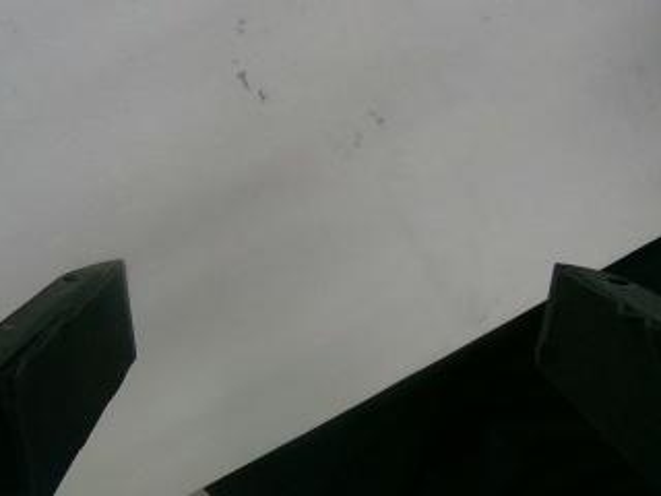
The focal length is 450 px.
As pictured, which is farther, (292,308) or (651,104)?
(651,104)

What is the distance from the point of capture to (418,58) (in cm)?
20.0

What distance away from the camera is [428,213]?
217 millimetres

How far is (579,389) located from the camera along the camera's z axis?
89mm

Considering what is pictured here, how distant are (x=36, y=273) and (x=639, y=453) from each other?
207 mm

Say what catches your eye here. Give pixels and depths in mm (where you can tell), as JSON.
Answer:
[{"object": "dark band", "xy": [430, 412]}, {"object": "sheet", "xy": [286, 156], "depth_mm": 196}]

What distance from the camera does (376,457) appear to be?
350 mm

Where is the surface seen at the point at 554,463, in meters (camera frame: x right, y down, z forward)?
(0.161, 0.156, 0.339)

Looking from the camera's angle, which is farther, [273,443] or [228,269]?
[273,443]

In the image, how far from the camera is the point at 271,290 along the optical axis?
0.208 metres

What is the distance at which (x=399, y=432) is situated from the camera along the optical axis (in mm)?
357

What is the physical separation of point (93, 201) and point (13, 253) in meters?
0.041

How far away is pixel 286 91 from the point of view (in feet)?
0.624

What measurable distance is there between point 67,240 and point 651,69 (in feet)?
0.925

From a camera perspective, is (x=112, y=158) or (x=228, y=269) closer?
(x=112, y=158)

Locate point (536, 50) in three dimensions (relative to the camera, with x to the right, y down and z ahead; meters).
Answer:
(0.093, -0.090, 0.212)

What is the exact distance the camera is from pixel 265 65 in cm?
18.6
